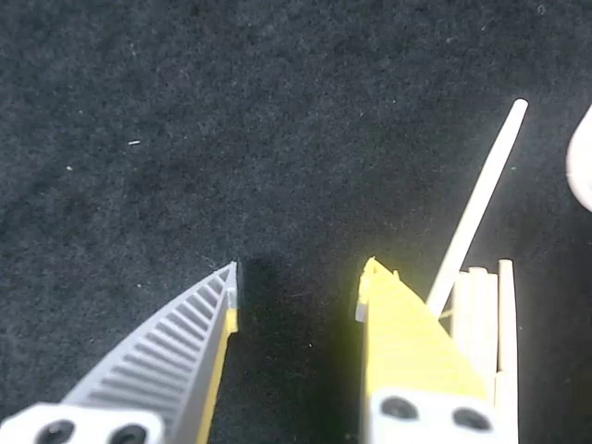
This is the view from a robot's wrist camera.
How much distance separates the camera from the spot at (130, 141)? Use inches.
5.0 in
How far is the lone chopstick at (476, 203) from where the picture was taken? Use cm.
13.8 cm
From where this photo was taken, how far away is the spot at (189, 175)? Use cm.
13.0 cm
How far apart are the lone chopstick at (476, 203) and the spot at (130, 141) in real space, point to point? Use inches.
4.4 in
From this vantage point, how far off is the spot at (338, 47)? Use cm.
13.2 cm
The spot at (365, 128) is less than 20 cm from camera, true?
yes
